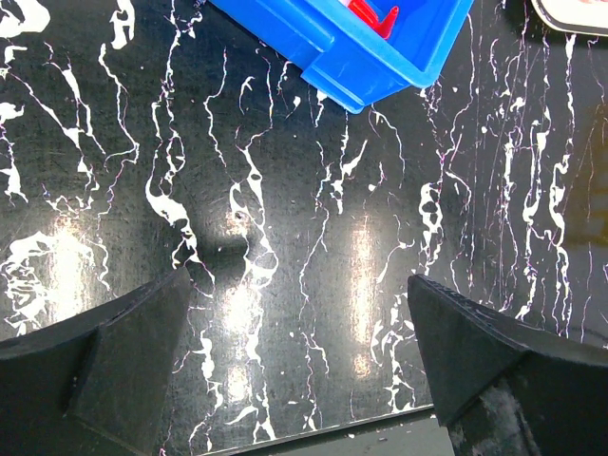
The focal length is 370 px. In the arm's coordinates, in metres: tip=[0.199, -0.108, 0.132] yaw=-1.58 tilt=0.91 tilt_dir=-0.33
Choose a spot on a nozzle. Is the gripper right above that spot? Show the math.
Nozzle: pixel (370, 14)
Spot straight below the gripper: (235, 254)
Offset right in the picture ≈ 0.080 m
Offset up in the picture ≈ 0.166 m
Picture right, in the arm's axes = (cos(yaw), sin(yaw)) = (cos(-1.58), sin(-1.58)) = (-0.009, -1.000)
Picture up, in the arm's axes = (-sin(yaw), cos(yaw)) = (1.000, -0.009)
Move = offset right · picture right + offset up · picture up = 0.080 · (-0.009, -1.000) + 0.166 · (1.000, -0.009) = (0.165, -0.081) m
Target = tip + move = (0.199, -0.108) + (0.165, -0.081) = (0.364, -0.189) m
Distance to move = √(0.165² + (-0.081)²) = 0.184 m
Lined up (within 0.02 m)? 0.184 ≥ 0.02, so no
